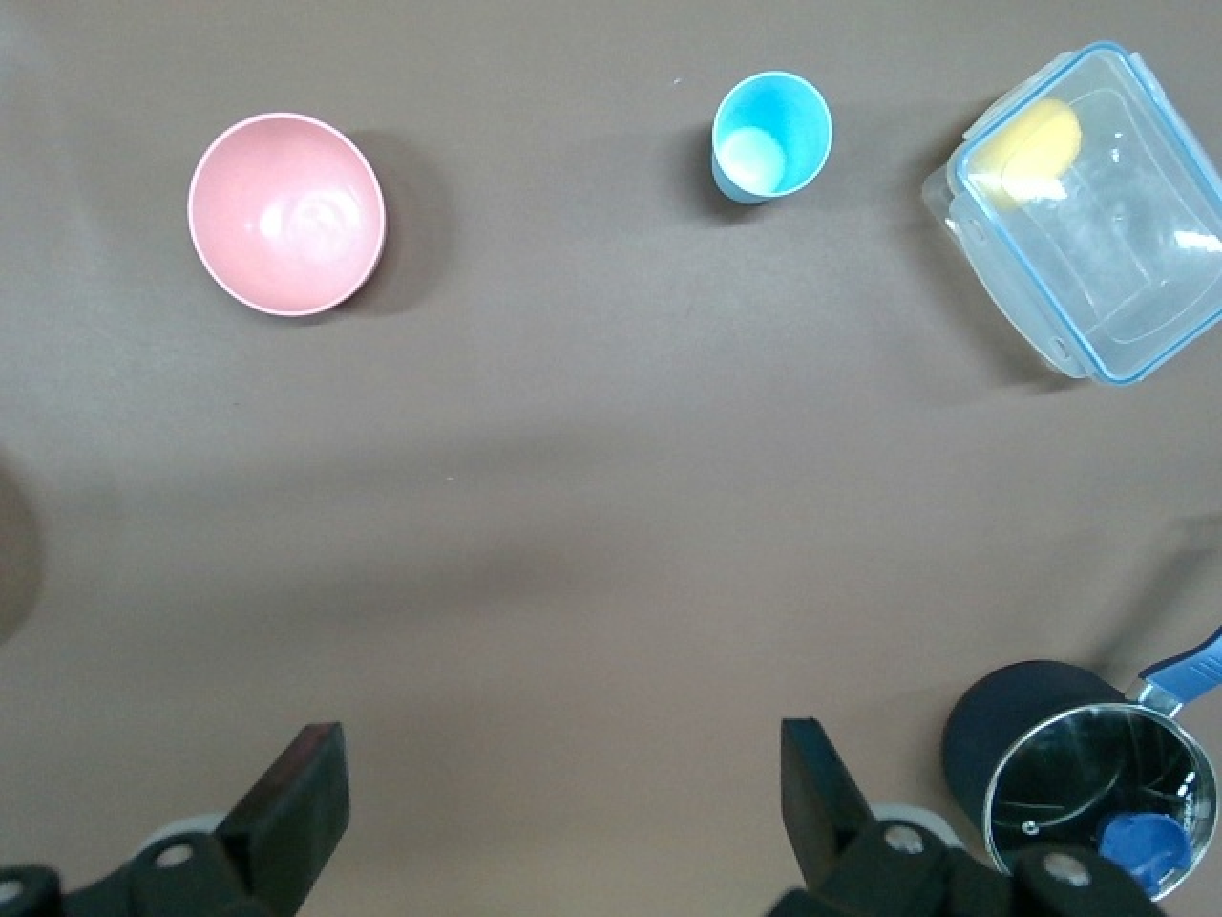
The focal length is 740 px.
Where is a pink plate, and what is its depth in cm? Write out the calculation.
Location: (287, 209)
Edges: (287, 113), (287, 314)
Span in pixels = 314 - 113 = 201 px
Actual span ~ 13.7 cm
Depth = focal length * actual span / span in pixels = 740 * 13.7 / 201 = 50.4 cm
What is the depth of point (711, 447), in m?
0.58
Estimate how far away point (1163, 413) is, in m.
0.58
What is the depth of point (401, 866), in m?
0.63
